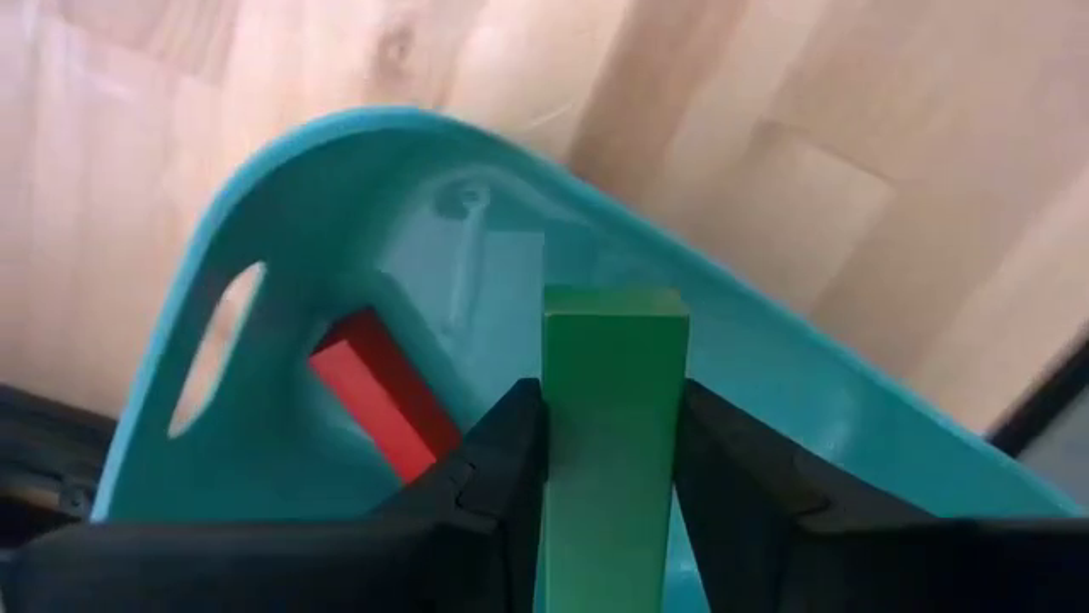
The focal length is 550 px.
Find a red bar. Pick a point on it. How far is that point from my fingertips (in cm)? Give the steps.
Where the fingertips would meet: pixel (600, 409), depth ~ 11.0 cm
Red bar: pixel (378, 406), depth ~ 16.9 cm
Ahead = object depth - fingertip depth = 16.9 - 11.0 = 5.9 cm
Right of the fingertips ~ -6.2 cm
Down from the fingertips ~ 1.0 cm
Total distance = sqrt(ahead**2 + right**2 + down**2) = sqrt(5.9**2 + (-6.2)**2 + 1.0**2) = 8.6 cm
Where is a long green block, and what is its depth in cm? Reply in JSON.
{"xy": [613, 409], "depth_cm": 9.1}
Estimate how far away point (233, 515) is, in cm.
15.5
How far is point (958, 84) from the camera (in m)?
0.152
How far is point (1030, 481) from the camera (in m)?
0.125
